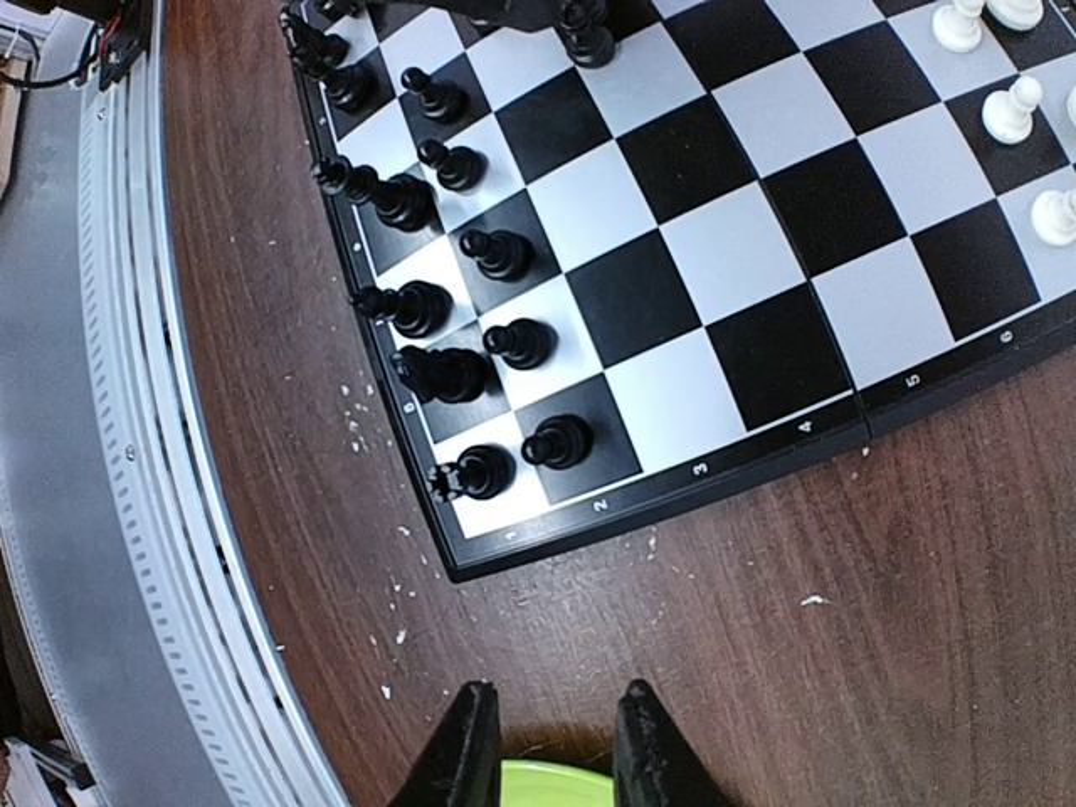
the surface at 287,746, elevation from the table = 0.0 cm.
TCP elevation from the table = 9.2 cm.
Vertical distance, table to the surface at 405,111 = 1.8 cm.
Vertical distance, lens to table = 17.7 cm.
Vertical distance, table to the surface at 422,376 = 3.7 cm.
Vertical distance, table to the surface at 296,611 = 0.0 cm.
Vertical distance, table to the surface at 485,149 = 1.8 cm.
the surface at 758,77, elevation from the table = 1.9 cm.
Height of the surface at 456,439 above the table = 1.7 cm.
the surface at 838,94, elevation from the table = 1.9 cm.
